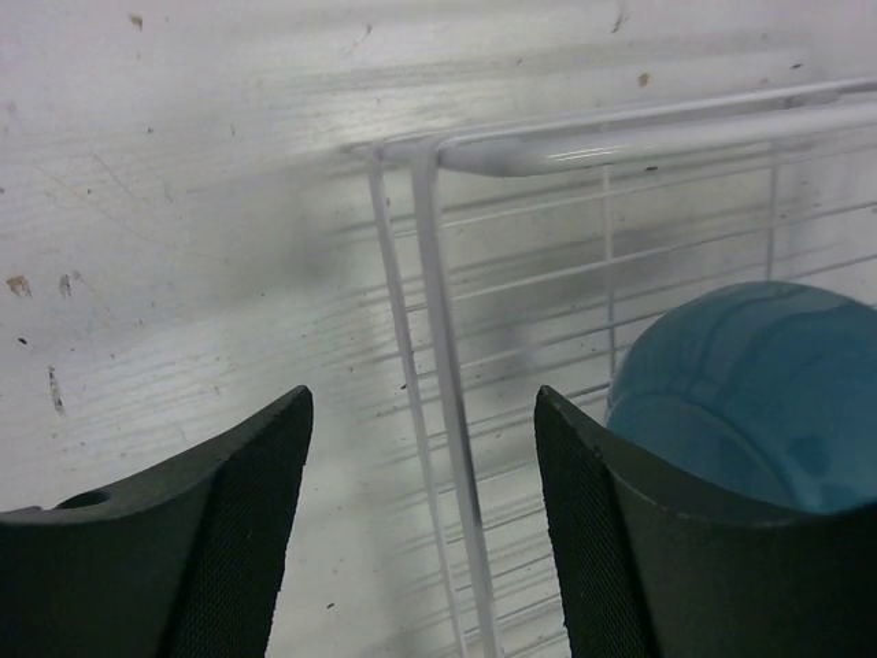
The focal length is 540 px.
Input: The blue bowl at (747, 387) within 70 mm of the fingers' ends? Return JSON.
Output: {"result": false}
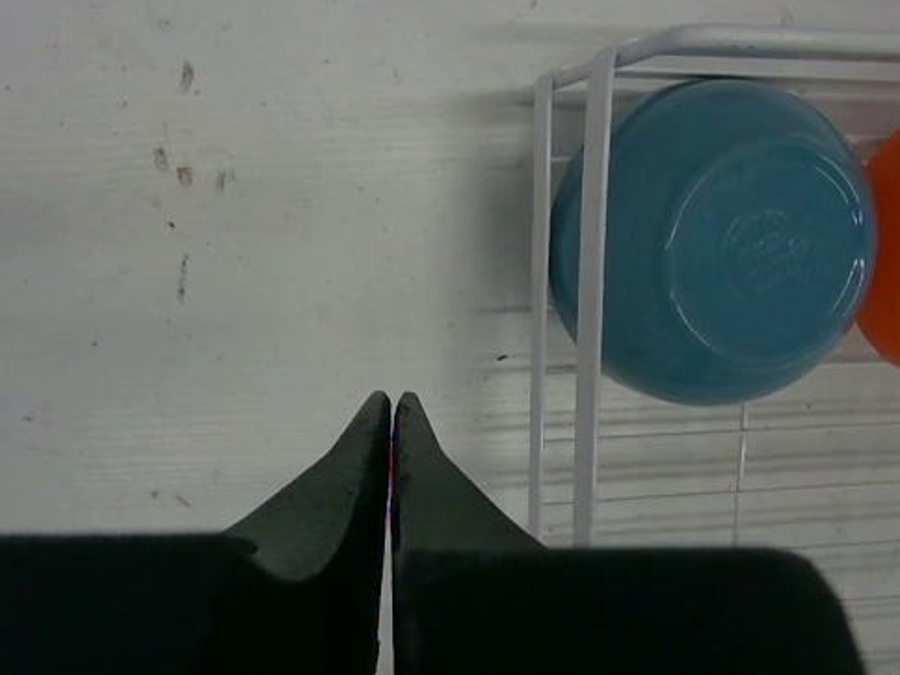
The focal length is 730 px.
Input: The blue bowl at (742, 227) within 100 mm of the fingers' ends? Return JSON.
Output: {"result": false}
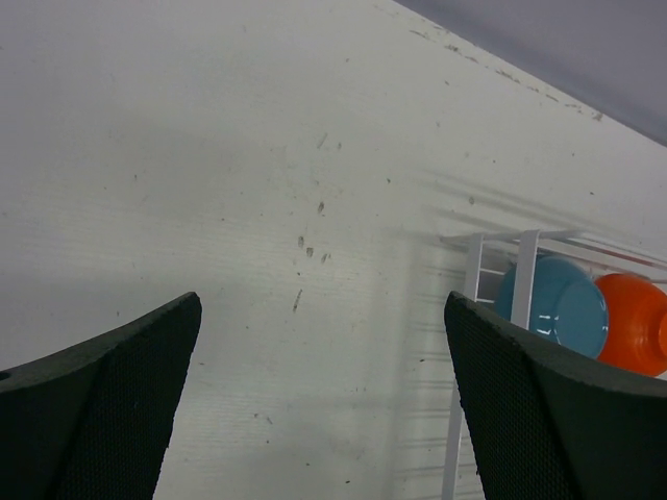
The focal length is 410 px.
Input: The rack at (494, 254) within 800 mm of the fingers' ends? Return JSON.
Output: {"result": true}
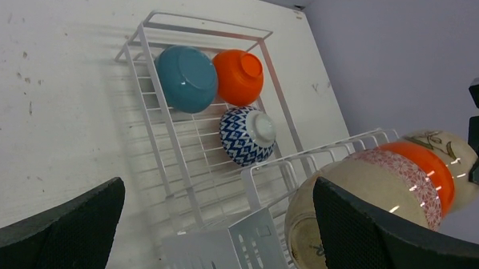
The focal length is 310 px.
Input: The blue-and-white patterned bowl at (247, 130) within 750 mm of the fingers' ends? Return JSON.
Output: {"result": true}
